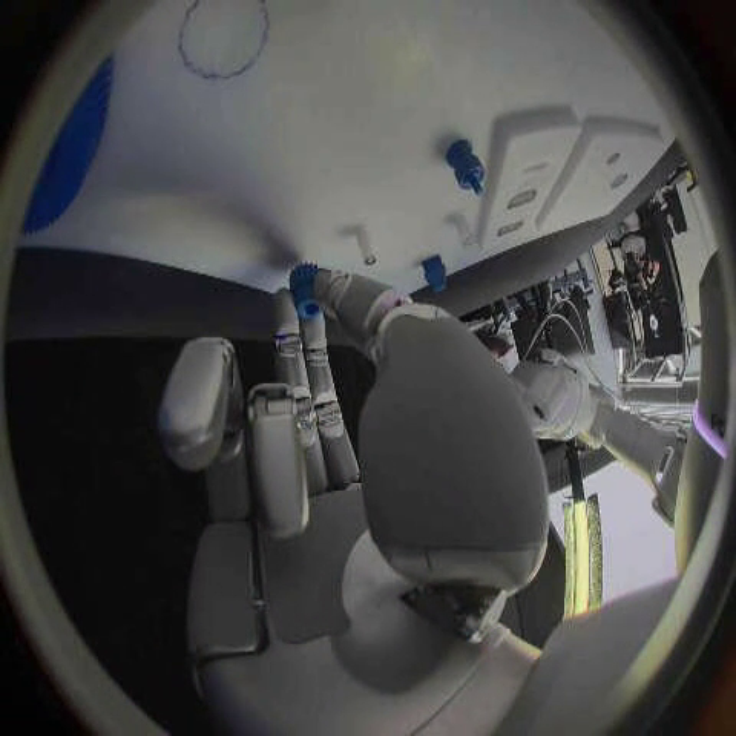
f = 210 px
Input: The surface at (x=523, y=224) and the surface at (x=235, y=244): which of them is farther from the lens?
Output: The surface at (x=523, y=224).
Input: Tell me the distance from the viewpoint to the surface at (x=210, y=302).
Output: 132 millimetres.
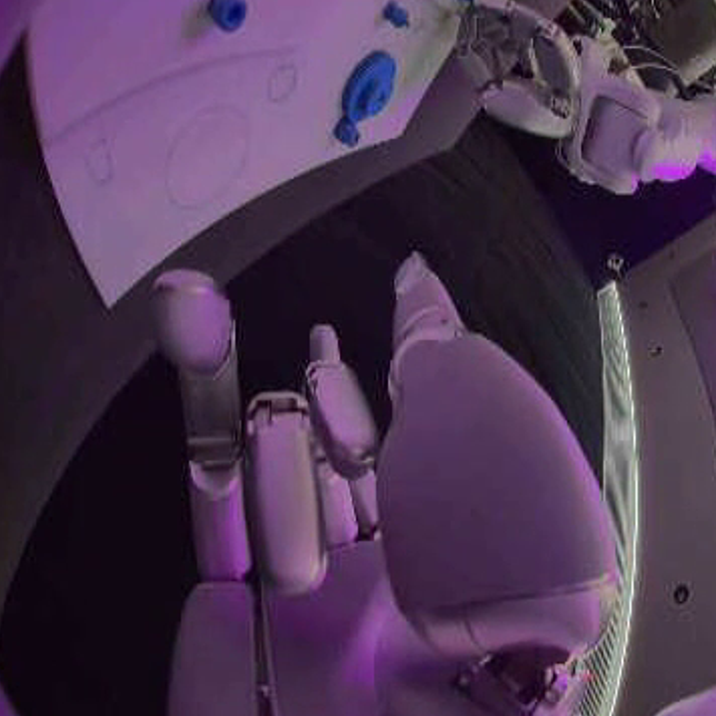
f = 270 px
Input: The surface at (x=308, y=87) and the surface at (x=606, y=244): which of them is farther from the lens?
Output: The surface at (x=606, y=244).
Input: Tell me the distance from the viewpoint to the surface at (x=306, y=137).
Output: 213 millimetres.
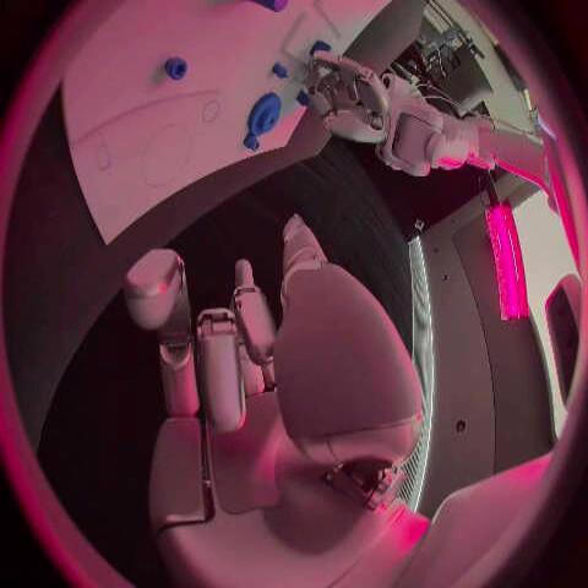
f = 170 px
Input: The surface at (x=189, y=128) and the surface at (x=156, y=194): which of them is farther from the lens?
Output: The surface at (x=156, y=194).
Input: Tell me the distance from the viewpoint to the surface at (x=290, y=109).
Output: 237 millimetres.
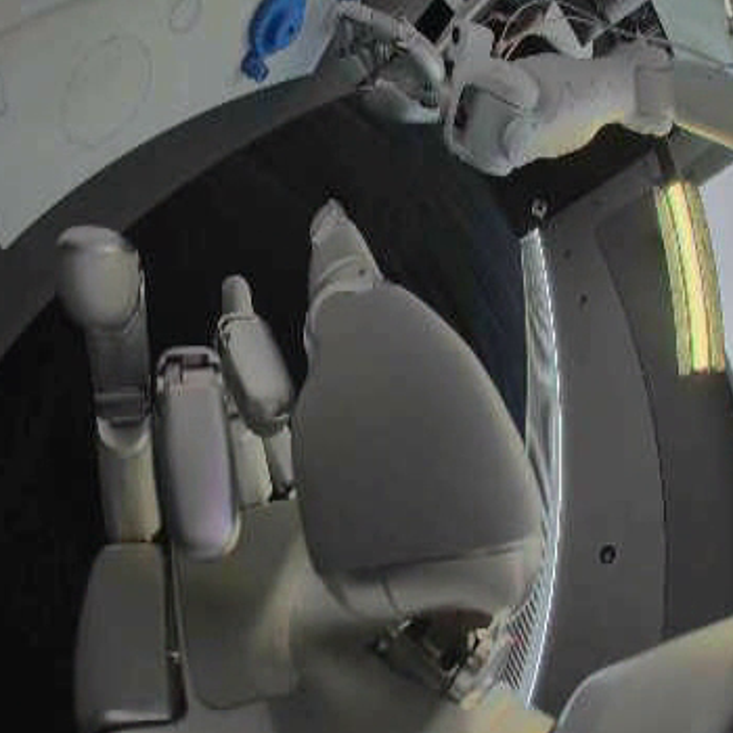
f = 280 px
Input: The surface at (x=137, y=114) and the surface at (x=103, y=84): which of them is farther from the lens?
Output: The surface at (x=137, y=114).
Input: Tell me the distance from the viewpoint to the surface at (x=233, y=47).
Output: 149 millimetres.
